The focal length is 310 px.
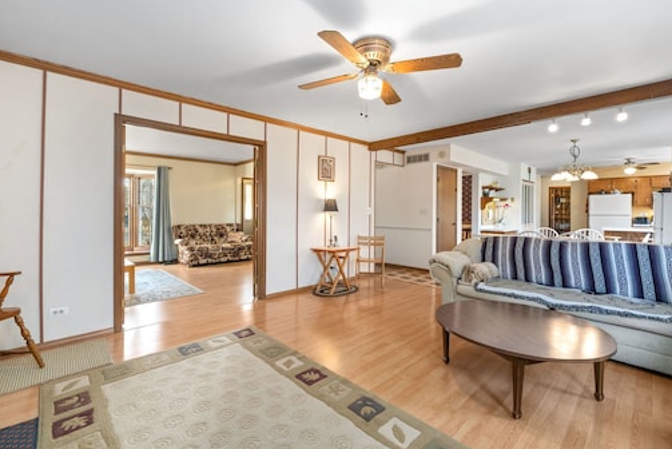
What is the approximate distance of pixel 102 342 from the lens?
9.78 ft

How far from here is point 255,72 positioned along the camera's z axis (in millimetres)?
2921

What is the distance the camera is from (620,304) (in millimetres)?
2637

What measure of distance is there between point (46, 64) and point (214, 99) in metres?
1.46

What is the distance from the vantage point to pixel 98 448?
1677mm

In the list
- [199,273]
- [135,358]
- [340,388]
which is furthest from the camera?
[199,273]

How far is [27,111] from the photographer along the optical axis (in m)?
2.73

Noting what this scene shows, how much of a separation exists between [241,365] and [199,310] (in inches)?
66.9

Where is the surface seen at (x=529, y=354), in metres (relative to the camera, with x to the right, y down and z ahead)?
(1.12, 0.75, 1.82)

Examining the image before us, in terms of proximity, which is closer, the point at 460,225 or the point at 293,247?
the point at 293,247

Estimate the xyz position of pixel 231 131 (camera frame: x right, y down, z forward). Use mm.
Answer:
(-1346, -1209, 4048)

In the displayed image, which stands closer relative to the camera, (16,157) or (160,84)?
(16,157)

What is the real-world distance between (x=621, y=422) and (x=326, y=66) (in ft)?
10.7

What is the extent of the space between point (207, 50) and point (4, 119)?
1816mm

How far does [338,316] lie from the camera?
378cm

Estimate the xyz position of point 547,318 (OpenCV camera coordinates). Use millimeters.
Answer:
(1601, 709, 2390)

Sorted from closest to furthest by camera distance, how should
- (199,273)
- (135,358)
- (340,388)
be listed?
(340,388) → (135,358) → (199,273)

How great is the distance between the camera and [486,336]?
2089 millimetres

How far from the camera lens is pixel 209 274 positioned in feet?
20.4

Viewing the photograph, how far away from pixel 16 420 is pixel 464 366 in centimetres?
298

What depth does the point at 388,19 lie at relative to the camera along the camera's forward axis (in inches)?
81.0

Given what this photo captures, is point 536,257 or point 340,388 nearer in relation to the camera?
point 340,388

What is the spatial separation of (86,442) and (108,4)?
2.57 meters
